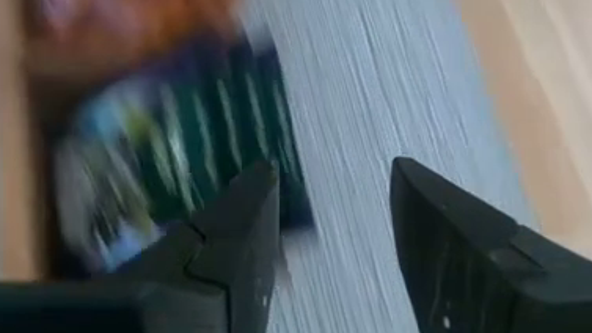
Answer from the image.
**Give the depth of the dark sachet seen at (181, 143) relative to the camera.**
Approx. 15.4 cm

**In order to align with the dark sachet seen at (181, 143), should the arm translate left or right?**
Left

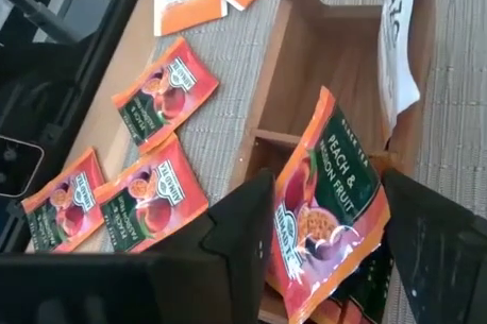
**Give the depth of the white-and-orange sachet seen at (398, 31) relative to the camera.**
Approx. 11.5 cm

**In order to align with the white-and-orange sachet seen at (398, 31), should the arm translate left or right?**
Right

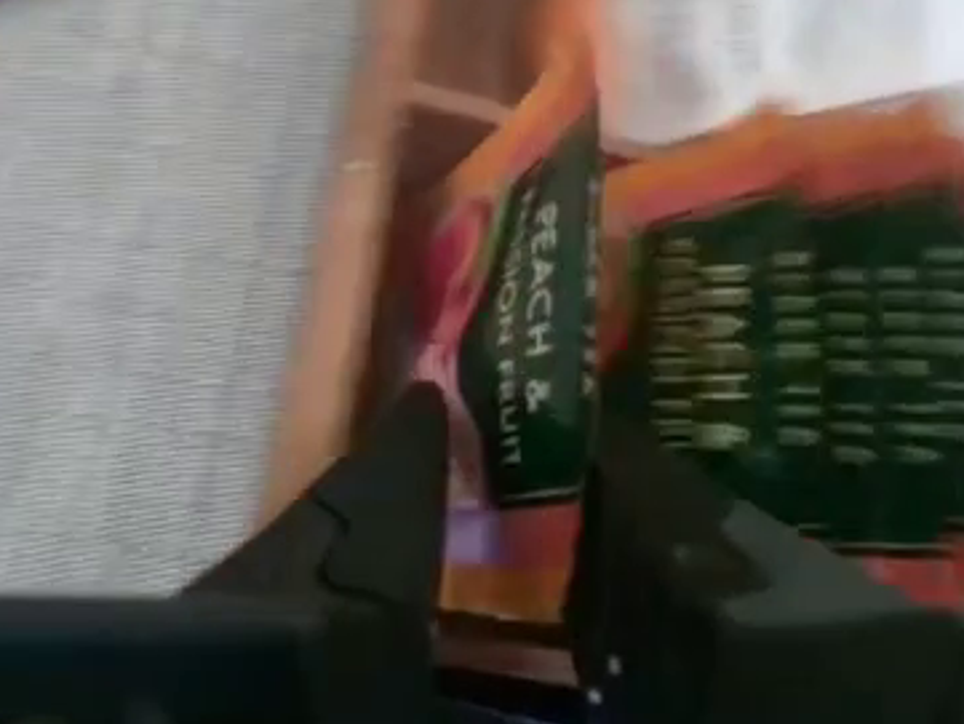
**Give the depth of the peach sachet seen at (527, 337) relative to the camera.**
Approx. 9.0 cm

